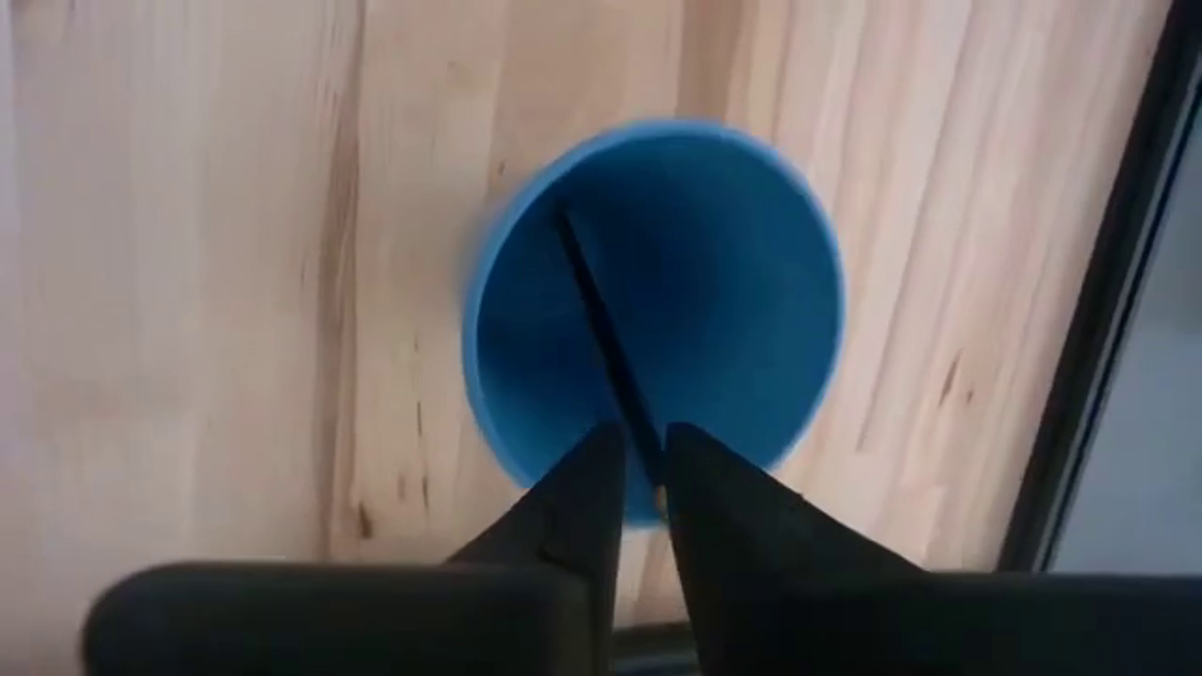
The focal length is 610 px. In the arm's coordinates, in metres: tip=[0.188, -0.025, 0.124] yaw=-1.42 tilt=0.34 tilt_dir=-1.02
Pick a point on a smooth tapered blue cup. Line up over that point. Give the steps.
Smooth tapered blue cup: at (699, 222)
Going straight down, the gripper lands at: (515, 316)
Error right in the image ≈ 0.039 m
Error up in the image ≈ 0.037 m
Image right, in the arm's axes = (cos(yaw), sin(yaw)) = (cos(-1.42), sin(-1.42)) = (0.150, -0.989)
Image up, in the arm's axes = (-sin(yaw), cos(yaw)) = (0.989, 0.150)
Move = error right × image right + error up × image up = 0.039 × (0.150, -0.989) + 0.037 × (0.989, 0.150) = (0.042, -0.033) m
Target = tip + move = (0.188, -0.025) + (0.042, -0.033) = (0.230, -0.058) m
Length of the move = √(0.042² + (-0.033)²) = 0.053 m
Lined up to begin with (within 0.02 m)? 0.053 ≥ 0.02, so no
